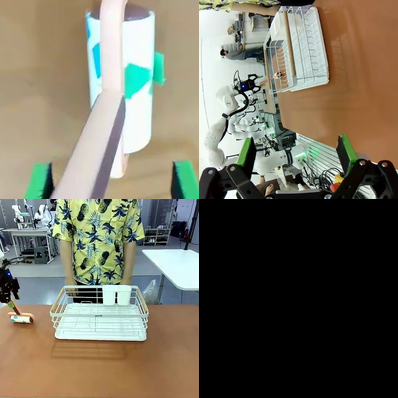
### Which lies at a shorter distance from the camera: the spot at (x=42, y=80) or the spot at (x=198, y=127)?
The spot at (x=42, y=80).

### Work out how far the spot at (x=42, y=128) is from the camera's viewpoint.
28 centimeters.

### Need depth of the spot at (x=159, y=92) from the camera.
28 centimeters.

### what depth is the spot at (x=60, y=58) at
25 centimeters.

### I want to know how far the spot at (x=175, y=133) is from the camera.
30 centimeters.

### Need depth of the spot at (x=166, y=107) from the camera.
28 centimeters.

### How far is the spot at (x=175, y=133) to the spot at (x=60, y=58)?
12 centimeters.

